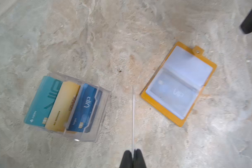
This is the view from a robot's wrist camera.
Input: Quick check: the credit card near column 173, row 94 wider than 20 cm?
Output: No
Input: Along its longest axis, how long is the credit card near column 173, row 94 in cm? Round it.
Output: Roughly 10 cm
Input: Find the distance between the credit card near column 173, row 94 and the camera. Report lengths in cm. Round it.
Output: Roughly 30 cm
